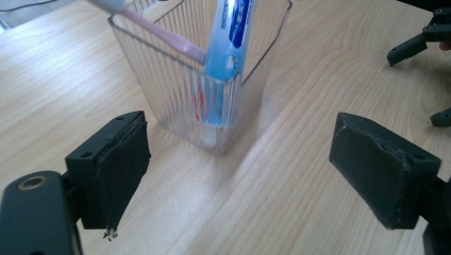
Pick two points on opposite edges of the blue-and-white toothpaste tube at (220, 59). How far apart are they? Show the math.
Physical span: about 2.9 cm
Endpoints: (207, 57), (243, 64)
Span in the image = sqrt((243 - 207)^2 + (64 - 57)^2) = 37 px
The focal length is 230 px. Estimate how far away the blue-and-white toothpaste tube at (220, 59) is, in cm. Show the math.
Distance from the camera = focal length * physical span / span in the image = 230 * 2.9 / 37 = 18.0 cm
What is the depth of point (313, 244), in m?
0.183
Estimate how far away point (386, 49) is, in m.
0.321
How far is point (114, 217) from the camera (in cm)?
7.5
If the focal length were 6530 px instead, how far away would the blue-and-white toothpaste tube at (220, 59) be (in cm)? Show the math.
Distance from the camera = focal length * physical span / span in the image = 6530 * 2.9 / 37 = 511.8 cm
